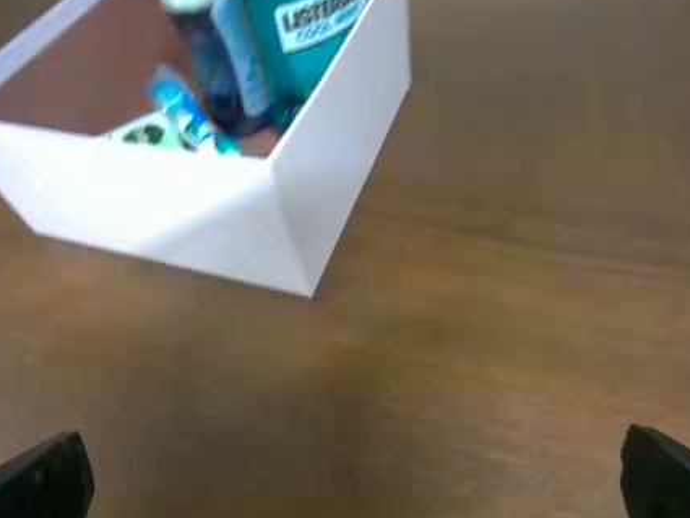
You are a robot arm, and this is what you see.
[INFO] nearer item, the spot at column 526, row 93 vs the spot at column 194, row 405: the spot at column 194, row 405
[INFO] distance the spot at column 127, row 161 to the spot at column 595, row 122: 27.4 cm
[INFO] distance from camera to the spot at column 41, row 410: 25.6 cm
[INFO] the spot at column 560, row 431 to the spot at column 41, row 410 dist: 24.2 cm
